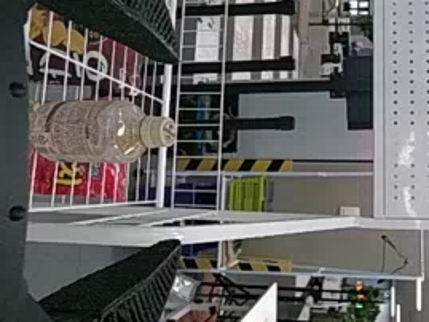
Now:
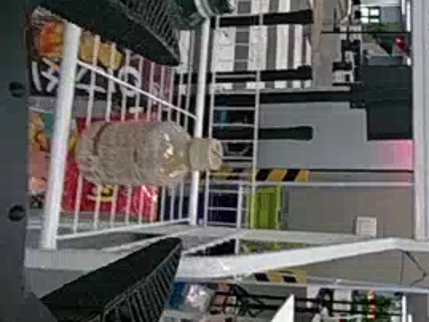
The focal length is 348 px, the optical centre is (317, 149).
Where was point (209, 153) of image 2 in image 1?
[162, 131]
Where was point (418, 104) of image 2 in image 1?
[378, 88]
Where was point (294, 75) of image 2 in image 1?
[277, 66]
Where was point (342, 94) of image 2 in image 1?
[321, 84]
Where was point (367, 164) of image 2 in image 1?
[350, 155]
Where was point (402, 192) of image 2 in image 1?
hidden
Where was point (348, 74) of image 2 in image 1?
[337, 66]
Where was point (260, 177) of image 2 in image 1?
[245, 168]
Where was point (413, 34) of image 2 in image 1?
[374, 20]
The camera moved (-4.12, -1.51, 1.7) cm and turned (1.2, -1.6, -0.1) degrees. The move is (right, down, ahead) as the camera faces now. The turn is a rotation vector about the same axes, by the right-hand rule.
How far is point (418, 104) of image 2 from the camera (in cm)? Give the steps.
Match in image 1: (378, 88)
Lens distortion: small
Corrected for the turn = (378, 88) rotated by (-1.2, 1.6, 0.1) degrees = (388, 95)
Disparity in x = 388 − 418 = -30 px
Pixels from centre = 388 − 317 = 71 px
Depth = (focal length × move right − pixels from centre × move ahead) ÷ disparity = (348 × (-4.12) − 71 × 1.7) ÷ (-30) = (-1433.76 − 120.7) ÷ (-30) = -1554.46 ÷ (-30) = 51.8 cm
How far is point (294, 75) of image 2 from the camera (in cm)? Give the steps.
Match in image 1: (277, 66)
Lens distortion: small
Corrected for the turn = (277, 66) rotated by (-1.2, 1.6, 0.1) degrees = (287, 74)
Disparity in x = 287 − 294 = -7 px, too small to triangulate
Estimated depth ≈ 178.4 cm
